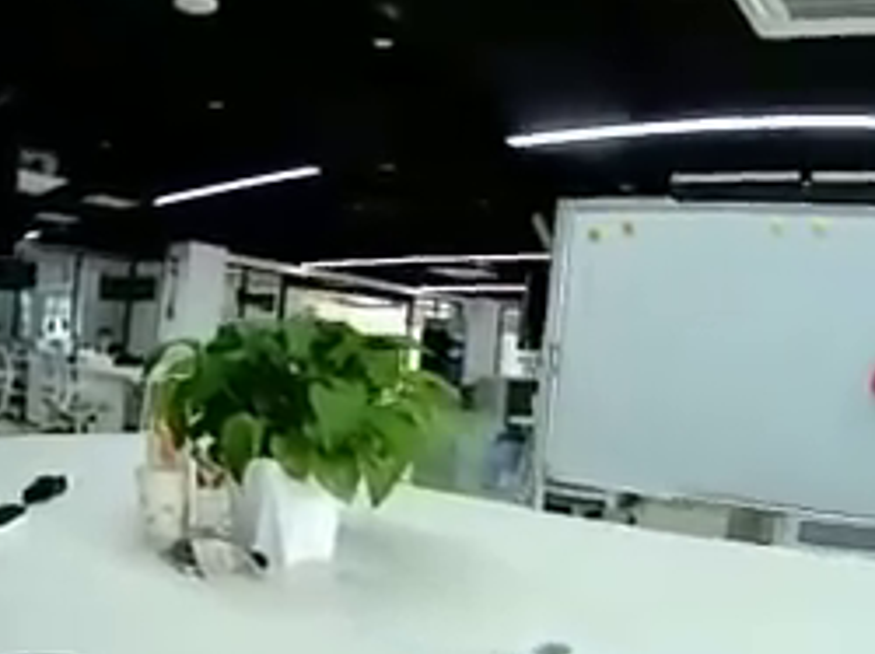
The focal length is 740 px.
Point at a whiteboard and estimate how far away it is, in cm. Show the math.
Pixel: (722, 333)
Edges: (761, 504), (775, 207)
Size in pixels = √((775 - 761)² + (504 - 207)²) = 297 px
True size ≈ 57.9 cm
Distance = focal length · true size / size in pixels = 740 · 57.9 / 297 = 144.3 cm
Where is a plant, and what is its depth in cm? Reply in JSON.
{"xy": [316, 396], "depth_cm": 78.2}
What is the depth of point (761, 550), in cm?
108.5
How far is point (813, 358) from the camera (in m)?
1.318
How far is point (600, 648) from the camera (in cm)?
65.9
